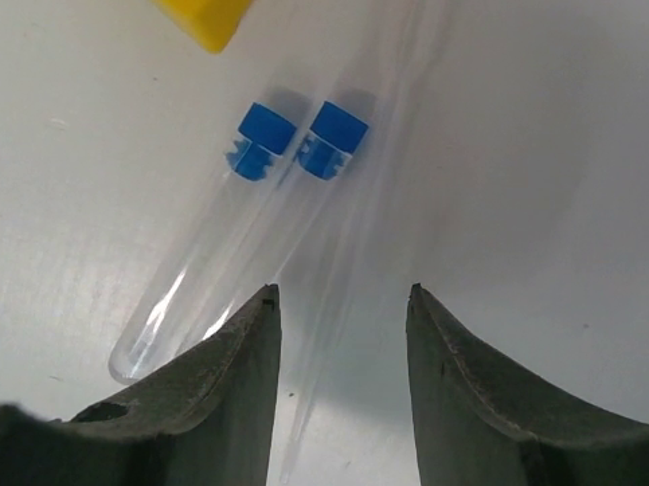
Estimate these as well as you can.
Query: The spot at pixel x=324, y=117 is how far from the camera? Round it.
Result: 14 centimeters
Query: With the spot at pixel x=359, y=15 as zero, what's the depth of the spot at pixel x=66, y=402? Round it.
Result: 3 centimeters
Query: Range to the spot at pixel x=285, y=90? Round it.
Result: 15 centimeters
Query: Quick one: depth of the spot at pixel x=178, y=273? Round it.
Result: 16 centimeters
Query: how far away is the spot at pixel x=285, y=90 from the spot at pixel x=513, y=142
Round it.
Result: 6 centimeters
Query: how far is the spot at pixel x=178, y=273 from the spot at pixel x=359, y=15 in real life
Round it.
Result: 8 centimeters
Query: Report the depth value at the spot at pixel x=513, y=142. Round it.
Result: 14 centimeters
